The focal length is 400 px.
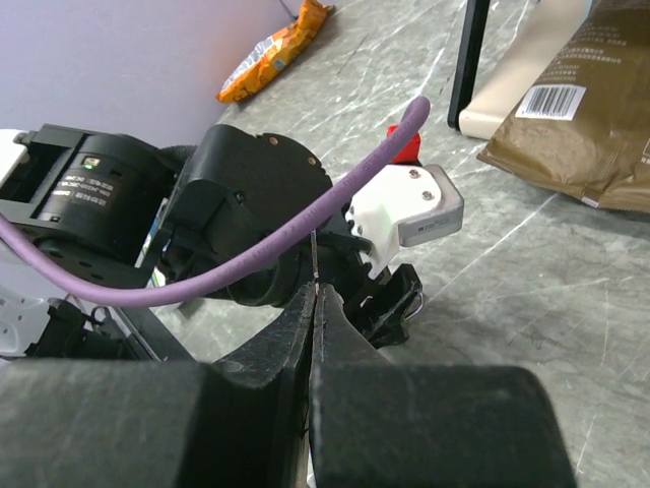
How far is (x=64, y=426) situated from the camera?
0.031m

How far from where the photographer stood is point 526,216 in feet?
1.188

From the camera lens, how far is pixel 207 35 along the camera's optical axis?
2.702 feet

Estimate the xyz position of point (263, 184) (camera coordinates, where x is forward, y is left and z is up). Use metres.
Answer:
(0.179, 0.031, 0.026)

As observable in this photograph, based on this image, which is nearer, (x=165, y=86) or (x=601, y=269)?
(x=601, y=269)

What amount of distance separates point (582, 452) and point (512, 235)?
0.176 m

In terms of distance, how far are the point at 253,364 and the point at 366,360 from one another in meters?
0.022

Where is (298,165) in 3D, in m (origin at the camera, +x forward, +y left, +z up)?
(0.196, 0.017, 0.038)

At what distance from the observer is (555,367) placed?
0.289m

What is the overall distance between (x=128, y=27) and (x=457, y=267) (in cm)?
73.5

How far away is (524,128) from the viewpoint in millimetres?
347

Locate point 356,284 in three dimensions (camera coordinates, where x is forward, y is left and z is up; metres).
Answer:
(0.260, -0.016, -0.027)

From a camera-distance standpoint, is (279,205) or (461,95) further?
(461,95)

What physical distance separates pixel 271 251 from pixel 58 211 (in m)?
0.124

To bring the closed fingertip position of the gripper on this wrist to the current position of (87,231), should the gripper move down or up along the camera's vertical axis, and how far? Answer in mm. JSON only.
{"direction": "up", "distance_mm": 24}

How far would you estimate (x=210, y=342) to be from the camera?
1.640 ft

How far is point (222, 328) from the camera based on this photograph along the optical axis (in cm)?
50.1

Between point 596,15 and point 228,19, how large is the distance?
72.7 cm

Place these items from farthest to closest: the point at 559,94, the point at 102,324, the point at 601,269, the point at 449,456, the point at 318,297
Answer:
the point at 102,324 → the point at 559,94 → the point at 601,269 → the point at 318,297 → the point at 449,456

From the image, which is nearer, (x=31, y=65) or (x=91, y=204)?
(x=91, y=204)

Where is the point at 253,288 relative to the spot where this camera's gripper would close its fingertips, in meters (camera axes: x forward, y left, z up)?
(0.084, 0.041, -0.008)

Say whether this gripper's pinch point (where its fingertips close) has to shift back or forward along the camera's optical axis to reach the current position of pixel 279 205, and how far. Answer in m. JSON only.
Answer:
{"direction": "forward", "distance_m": 0.030}

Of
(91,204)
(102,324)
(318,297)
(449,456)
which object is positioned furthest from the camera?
(102,324)

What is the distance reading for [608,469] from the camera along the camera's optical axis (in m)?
0.246

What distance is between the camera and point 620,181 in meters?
0.296

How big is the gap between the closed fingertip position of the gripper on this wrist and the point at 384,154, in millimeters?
57

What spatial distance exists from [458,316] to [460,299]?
1.6 centimetres
